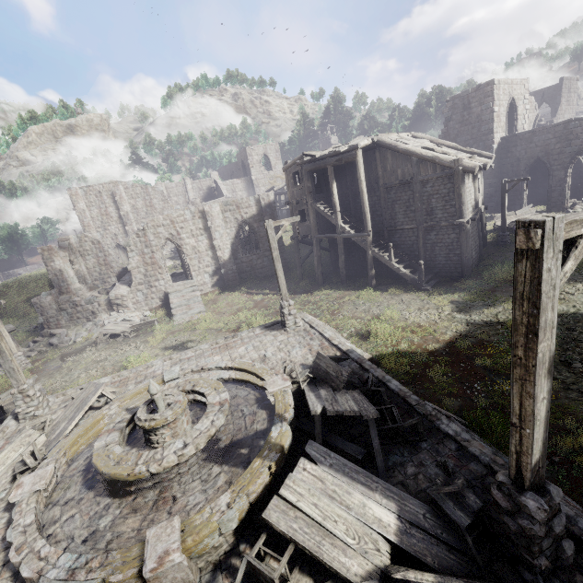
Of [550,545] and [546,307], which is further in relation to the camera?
[550,545]

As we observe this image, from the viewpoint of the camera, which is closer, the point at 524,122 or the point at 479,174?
the point at 479,174

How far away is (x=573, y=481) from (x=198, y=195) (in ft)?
180

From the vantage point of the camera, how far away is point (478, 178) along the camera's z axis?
1956 cm

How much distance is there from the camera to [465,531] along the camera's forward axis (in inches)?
172

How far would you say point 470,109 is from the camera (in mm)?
26427

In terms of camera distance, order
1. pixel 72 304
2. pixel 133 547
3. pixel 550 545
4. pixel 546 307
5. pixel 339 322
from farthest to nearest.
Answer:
1. pixel 72 304
2. pixel 339 322
3. pixel 133 547
4. pixel 550 545
5. pixel 546 307

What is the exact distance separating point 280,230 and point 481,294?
1131 centimetres

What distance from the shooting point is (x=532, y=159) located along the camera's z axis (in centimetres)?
2465

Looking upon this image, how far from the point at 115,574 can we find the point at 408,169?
21.1m

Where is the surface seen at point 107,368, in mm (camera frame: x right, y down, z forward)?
(-10435, 4373, 16723)

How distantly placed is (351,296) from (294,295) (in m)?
5.24

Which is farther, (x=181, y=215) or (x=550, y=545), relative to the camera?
(x=181, y=215)

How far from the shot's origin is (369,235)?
63.9 feet

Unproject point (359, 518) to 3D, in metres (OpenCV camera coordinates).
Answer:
(1.08, 3.58, 4.67)

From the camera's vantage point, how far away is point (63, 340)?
22244 mm

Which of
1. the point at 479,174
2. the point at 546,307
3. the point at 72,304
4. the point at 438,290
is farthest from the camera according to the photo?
the point at 72,304

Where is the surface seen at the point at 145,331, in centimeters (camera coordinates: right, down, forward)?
(-1062, 288, 2153)

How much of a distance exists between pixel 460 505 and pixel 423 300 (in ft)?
44.3

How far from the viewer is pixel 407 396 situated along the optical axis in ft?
25.0

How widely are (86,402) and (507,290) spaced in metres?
18.8

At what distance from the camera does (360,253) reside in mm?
23057

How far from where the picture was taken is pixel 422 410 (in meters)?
7.09
